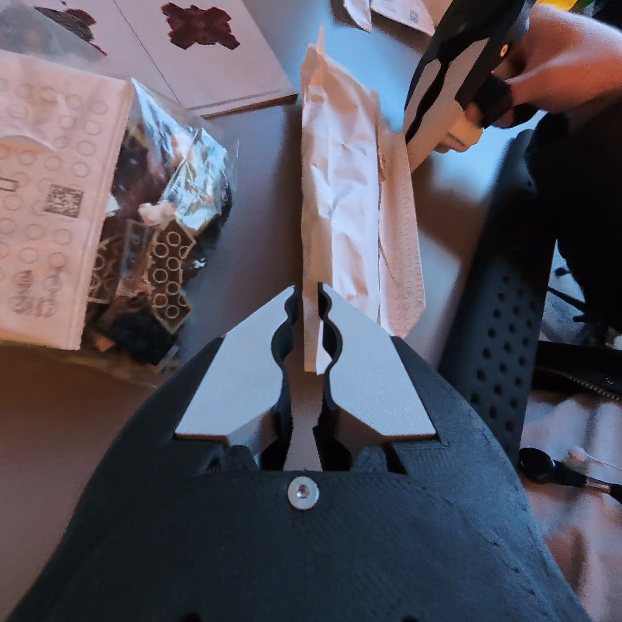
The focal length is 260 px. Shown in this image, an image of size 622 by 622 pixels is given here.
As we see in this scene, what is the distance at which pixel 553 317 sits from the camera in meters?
1.613

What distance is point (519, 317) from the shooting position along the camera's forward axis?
25.7 cm

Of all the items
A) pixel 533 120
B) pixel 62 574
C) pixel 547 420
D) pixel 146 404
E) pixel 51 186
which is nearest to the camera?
pixel 62 574

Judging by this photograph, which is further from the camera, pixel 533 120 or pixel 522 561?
pixel 533 120

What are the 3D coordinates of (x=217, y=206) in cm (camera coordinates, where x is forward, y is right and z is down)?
(14.1, -5.0, -5.6)

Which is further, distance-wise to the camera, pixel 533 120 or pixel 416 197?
pixel 533 120

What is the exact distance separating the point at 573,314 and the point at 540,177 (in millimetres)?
2002

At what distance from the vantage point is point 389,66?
0.895 ft

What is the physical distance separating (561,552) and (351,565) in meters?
0.288

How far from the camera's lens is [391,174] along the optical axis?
227 mm

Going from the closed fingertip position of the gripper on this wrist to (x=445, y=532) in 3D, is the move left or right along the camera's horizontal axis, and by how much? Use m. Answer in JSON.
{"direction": "right", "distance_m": 0.024}

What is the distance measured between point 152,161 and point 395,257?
0.173 meters

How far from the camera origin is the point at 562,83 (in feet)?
0.678

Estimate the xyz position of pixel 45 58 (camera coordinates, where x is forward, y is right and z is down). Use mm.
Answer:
(112, -114, -109)

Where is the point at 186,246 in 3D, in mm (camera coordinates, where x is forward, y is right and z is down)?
(127, -61, -31)

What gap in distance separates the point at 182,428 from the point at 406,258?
0.200 m

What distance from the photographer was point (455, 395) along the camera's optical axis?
7.4cm

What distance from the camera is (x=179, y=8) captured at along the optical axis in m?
0.184

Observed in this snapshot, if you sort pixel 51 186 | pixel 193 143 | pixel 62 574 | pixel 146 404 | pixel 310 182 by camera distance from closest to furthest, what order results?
1. pixel 62 574
2. pixel 146 404
3. pixel 51 186
4. pixel 193 143
5. pixel 310 182

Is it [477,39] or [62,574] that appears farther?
[477,39]

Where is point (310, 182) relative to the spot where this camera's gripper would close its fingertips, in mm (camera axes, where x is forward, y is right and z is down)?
(12, 0, -67)

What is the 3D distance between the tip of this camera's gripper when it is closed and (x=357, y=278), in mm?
44

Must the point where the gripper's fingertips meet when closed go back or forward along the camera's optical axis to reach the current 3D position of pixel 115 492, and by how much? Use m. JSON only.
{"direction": "back", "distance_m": 0.099}

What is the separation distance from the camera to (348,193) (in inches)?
7.11

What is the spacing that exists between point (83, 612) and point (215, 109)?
236mm

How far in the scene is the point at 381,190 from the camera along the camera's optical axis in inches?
8.80

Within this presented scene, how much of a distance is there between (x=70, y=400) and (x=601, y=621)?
0.348 metres
